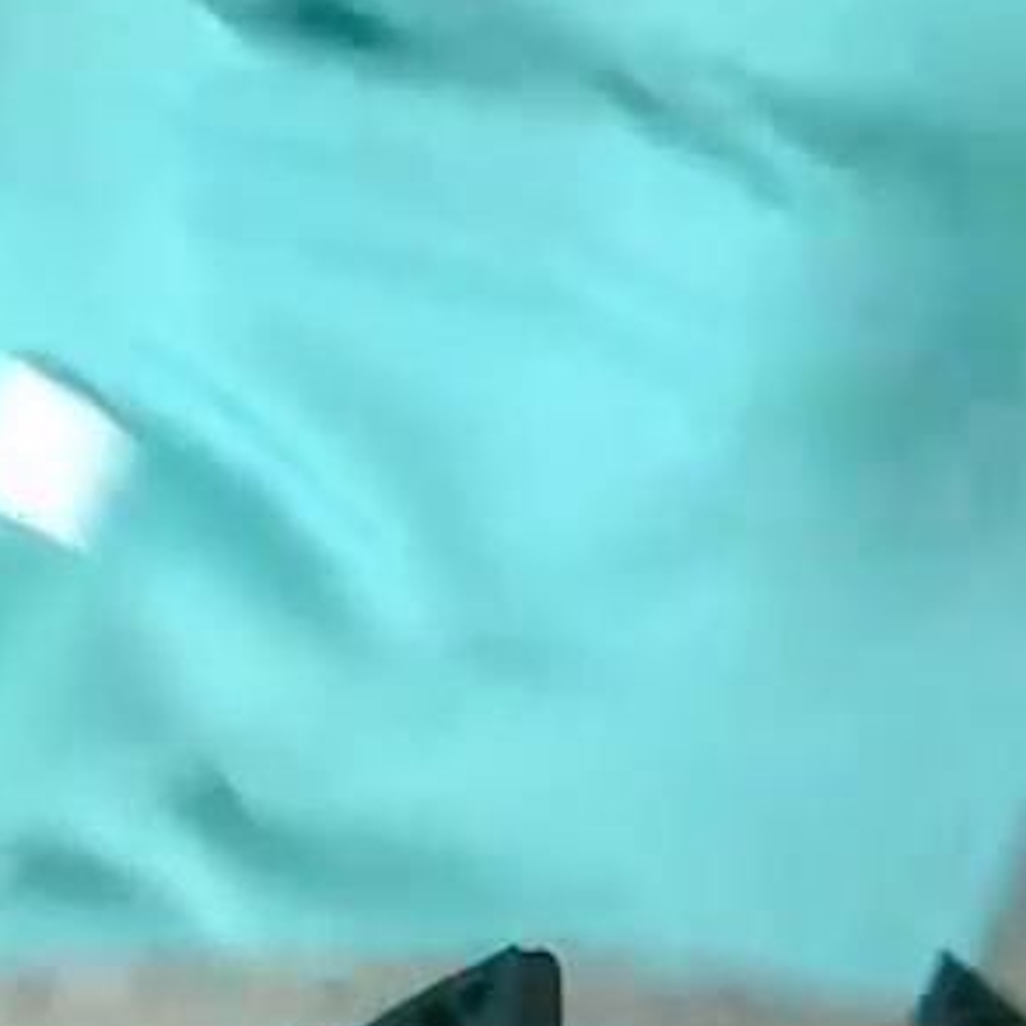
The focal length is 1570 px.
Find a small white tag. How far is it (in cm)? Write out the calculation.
Location: (40, 453)
Edges: (5, 516), (68, 391)
Size in the image = sqrt((68 - 5)^2 + (516 - 391)^2) = 140 px
True size ≈ 1.7 cm
Distance = focal length * true size / size in the image = 1570 * 1.7 / 140 = 19.1 cm
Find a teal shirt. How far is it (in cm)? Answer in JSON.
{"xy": [639, 330], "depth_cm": 17.3}
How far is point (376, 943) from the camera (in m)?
0.212
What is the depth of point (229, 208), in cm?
17.3
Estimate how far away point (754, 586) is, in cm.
18.5
